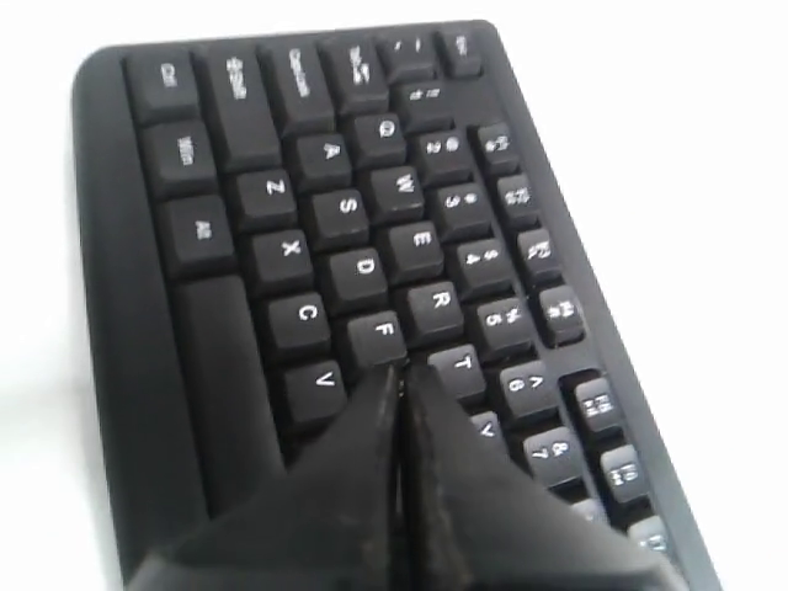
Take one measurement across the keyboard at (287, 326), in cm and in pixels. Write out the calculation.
Real size ≈ 14.6 cm
Opposite edges: (92, 341), (605, 304)
Size in the image = sqrt((605 - 92)^2 + (341 - 304)^2) = 514 px
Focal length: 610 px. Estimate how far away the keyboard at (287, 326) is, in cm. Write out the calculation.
Depth = focal length * real size / size in the image = 610 * 14.6 / 514 = 17.3 cm
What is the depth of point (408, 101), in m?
0.19
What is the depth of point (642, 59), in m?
0.26
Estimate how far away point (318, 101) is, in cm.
18.5
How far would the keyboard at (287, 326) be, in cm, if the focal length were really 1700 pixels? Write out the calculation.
Depth = focal length * real size / size in the image = 1700 * 14.6 / 514 = 48.3 cm
